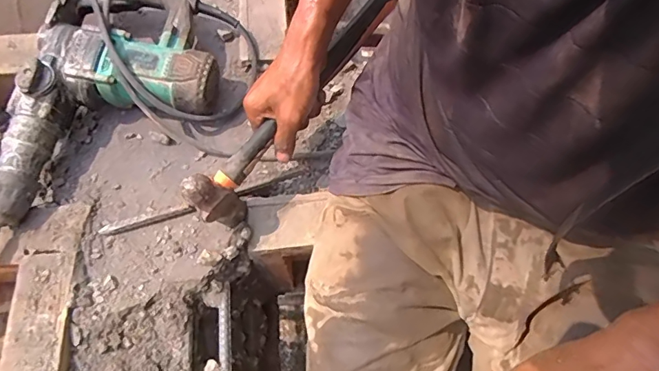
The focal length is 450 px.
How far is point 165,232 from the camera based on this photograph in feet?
1.825

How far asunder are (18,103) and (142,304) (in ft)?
0.933

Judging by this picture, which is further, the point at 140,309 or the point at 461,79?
the point at 140,309

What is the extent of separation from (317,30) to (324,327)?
0.958ft

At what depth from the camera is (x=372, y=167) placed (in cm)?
43.5

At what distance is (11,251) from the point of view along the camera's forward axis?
0.535 meters

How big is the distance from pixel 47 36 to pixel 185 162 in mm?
237

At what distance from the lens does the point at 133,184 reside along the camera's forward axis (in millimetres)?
578

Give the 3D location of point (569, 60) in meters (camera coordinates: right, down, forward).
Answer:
(0.123, -0.064, 0.237)

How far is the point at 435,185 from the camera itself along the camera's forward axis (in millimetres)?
424

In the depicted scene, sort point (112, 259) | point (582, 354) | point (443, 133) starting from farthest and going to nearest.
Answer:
point (112, 259), point (443, 133), point (582, 354)

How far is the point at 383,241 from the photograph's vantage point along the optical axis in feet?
1.427

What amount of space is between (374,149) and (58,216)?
0.395m

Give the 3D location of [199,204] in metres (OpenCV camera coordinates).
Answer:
(-0.133, 0.019, 0.460)

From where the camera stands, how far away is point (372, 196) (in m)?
0.440

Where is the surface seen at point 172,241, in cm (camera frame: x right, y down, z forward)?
(-19.3, 6.8, 55.3)

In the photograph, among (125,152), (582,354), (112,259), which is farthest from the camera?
(125,152)

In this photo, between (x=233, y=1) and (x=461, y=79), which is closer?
(x=461, y=79)

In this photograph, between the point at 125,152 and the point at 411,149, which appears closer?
the point at 411,149

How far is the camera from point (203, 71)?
1.843 feet

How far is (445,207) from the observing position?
42.6 centimetres

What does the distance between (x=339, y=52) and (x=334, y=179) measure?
0.148 meters

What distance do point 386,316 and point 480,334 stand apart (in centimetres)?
9.6
